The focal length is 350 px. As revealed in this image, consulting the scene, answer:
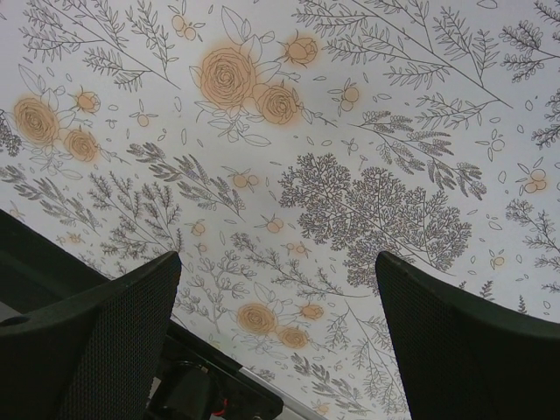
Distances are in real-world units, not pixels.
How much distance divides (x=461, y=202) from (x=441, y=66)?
0.323ft

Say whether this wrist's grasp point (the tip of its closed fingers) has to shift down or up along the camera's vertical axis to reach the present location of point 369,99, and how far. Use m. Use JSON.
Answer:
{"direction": "up", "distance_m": 0.098}

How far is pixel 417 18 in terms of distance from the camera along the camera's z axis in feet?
0.694

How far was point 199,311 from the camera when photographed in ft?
1.128

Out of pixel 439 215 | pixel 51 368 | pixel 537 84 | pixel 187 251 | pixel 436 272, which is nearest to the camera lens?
pixel 51 368

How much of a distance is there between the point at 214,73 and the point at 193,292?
202mm

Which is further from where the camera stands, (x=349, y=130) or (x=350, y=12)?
(x=349, y=130)

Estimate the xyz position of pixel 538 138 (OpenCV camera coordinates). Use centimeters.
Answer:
(17.4, -5.1, 22.8)

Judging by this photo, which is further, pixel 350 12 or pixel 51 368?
pixel 350 12

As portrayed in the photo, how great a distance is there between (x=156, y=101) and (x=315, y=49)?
125mm

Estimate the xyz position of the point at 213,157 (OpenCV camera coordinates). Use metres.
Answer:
(-0.053, -0.045, 0.272)

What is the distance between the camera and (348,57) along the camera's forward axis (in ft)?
0.745

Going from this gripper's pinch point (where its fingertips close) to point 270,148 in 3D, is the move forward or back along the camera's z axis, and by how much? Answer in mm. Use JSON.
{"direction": "forward", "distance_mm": 113}

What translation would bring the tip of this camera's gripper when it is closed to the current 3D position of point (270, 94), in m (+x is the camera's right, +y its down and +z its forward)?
(-0.005, -0.105, 0.096)

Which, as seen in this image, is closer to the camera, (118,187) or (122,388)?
(122,388)

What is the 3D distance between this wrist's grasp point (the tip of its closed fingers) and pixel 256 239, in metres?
0.150

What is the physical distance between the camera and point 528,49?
0.209 m

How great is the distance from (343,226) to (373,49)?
0.131 m

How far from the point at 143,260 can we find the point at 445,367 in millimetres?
298

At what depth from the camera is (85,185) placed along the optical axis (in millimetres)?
303

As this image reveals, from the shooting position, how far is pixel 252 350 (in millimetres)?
355

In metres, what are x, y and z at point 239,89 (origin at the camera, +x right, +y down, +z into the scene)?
(-0.030, -0.089, 0.247)

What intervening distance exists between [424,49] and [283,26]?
0.093 meters

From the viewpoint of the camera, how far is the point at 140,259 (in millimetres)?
328

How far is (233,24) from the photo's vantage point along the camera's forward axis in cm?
23.0

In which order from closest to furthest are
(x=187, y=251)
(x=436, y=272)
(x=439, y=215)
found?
(x=439, y=215)
(x=436, y=272)
(x=187, y=251)

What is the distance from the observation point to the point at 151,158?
0.924 feet
